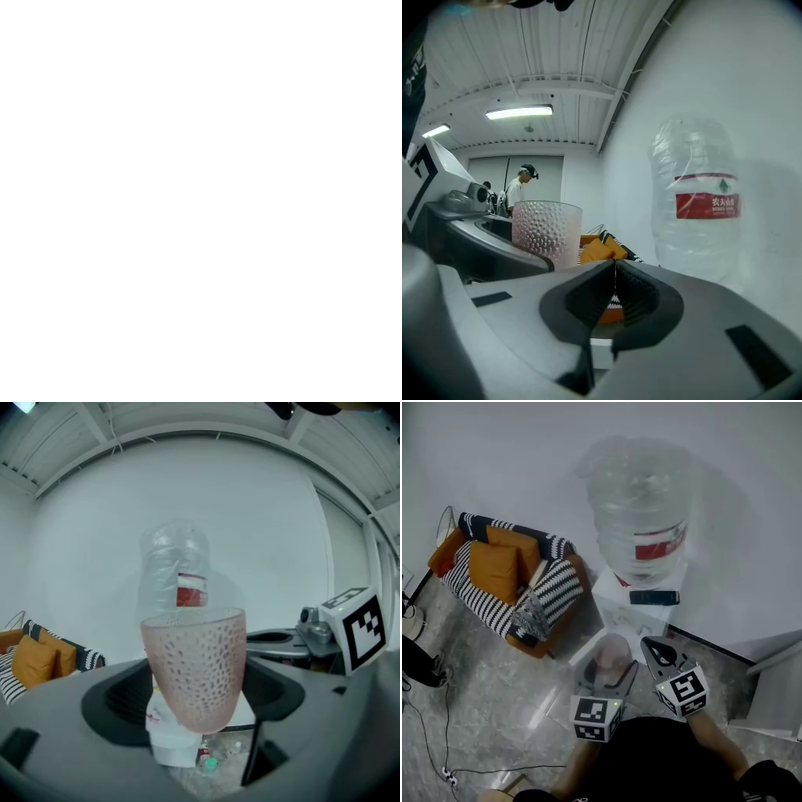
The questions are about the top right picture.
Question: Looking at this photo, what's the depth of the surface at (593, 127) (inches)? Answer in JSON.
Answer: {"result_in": 93.1}

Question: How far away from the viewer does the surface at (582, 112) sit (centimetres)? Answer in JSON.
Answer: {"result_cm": 194.9}

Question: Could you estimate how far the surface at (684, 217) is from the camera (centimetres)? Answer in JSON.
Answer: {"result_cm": 21.5}

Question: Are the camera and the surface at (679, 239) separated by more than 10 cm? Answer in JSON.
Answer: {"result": true}

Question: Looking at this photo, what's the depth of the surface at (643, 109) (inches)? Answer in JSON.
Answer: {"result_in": 37.0}

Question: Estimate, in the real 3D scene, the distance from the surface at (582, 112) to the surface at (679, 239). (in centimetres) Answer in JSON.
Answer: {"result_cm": 250.7}

